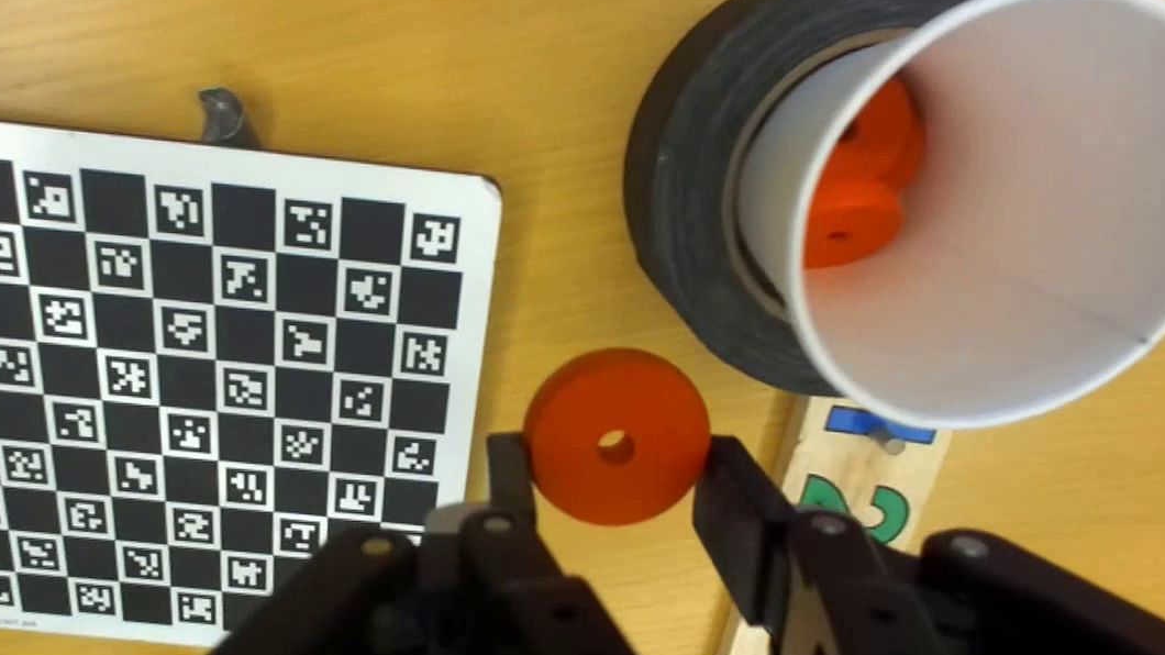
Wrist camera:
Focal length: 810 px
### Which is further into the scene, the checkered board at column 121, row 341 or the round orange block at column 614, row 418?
The checkered board.

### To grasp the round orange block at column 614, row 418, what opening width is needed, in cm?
3.6 cm.

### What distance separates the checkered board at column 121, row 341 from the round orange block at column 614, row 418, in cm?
18.5 cm.

